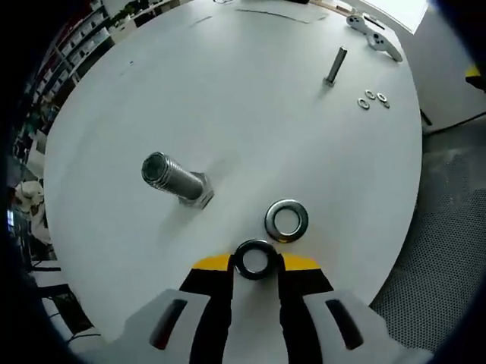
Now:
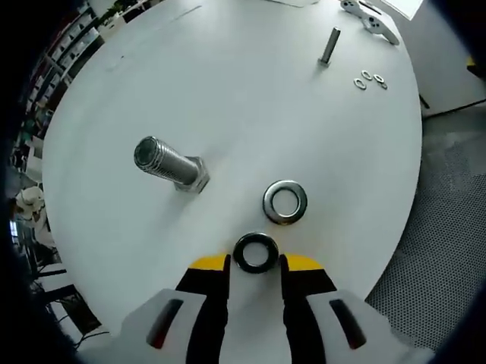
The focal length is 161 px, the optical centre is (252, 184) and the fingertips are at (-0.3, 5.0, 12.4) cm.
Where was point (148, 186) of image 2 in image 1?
[152, 197]
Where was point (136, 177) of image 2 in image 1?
[140, 187]
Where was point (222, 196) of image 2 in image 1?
[225, 212]
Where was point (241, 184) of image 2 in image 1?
[245, 202]
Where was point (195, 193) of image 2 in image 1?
[199, 209]
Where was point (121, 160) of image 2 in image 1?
[125, 170]
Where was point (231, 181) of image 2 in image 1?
[235, 198]
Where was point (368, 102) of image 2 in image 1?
[371, 122]
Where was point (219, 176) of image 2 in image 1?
[223, 192]
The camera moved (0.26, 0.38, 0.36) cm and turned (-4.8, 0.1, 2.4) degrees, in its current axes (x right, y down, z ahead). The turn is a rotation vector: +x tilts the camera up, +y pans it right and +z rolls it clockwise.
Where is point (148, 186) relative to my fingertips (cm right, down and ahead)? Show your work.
Same point in image 1: (152, 197)
Lens distortion: too large to triangulate
Depth by eye ≈ 13.5 cm
Right of the camera ≈ -10.3 cm
Down from the camera ≈ 0.2 cm
Offset = (right, down, depth) − fingertips = (-10.3, 0.2, 13.5) − (-0.3, 5.0, 12.4) = (-10.0, -4.8, 1.1) cm
Would the fingertips close on that exact spot? no
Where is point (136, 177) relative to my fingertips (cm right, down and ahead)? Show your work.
Same point in image 1: (140, 187)
Lens distortion: too large to triangulate
Depth by eye ≈ 13.6 cm
Right of the camera ≈ -12.2 cm
Down from the camera ≈ -0.7 cm
Offset = (right, down, depth) − fingertips = (-12.2, -0.7, 13.6) − (-0.3, 5.0, 12.4) = (-11.9, -5.7, 1.2) cm
Would the fingertips close on that exact spot? no
